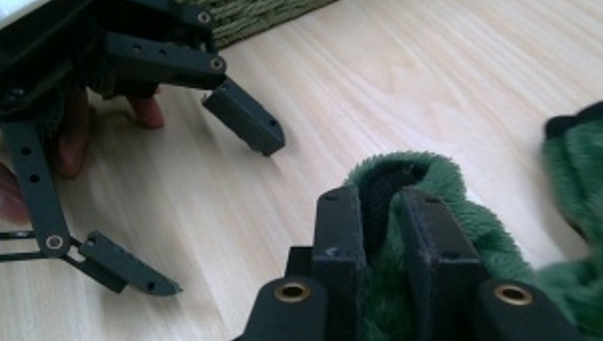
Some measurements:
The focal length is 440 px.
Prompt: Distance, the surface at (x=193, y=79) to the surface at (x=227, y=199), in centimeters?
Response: 5.8

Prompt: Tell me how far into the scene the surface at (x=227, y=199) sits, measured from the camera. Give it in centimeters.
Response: 21.6

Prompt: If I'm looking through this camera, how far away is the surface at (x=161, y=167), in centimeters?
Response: 23.5

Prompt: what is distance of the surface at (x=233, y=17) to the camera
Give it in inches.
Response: 10.6

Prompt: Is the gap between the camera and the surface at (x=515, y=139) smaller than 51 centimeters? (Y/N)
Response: Y

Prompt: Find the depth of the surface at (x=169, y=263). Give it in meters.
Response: 0.201

